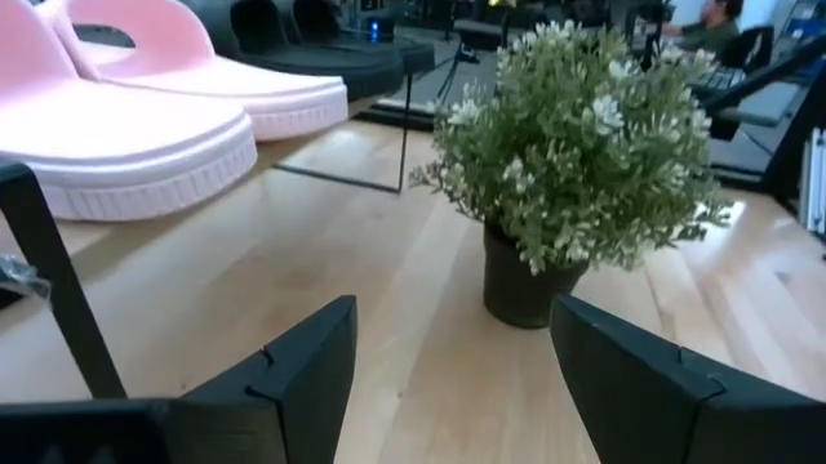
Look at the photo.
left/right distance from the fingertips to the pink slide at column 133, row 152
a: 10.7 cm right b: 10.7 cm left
b
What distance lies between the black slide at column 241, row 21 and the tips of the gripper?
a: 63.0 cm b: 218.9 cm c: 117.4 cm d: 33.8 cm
d
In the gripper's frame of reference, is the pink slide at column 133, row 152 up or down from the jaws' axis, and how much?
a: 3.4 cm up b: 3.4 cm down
a
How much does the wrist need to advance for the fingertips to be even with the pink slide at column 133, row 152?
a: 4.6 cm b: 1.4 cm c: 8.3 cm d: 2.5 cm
a
